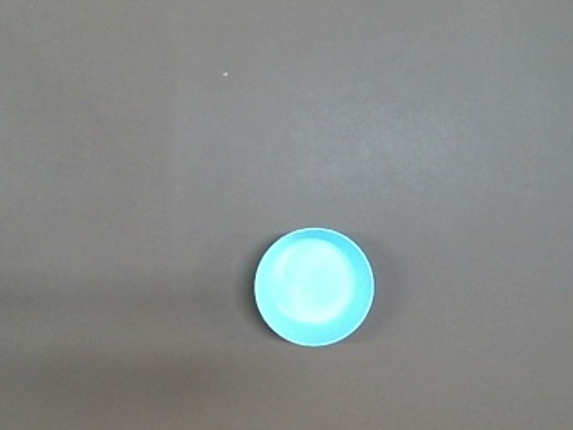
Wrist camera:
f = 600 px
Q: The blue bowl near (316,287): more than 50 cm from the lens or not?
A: Yes
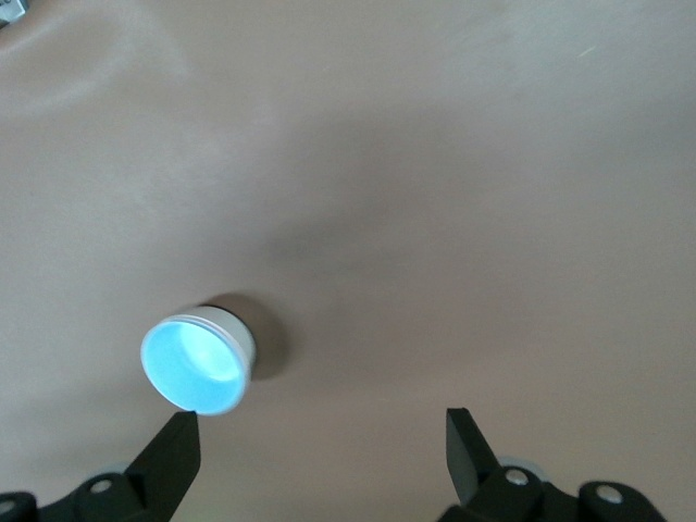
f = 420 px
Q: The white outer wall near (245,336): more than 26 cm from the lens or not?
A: Yes
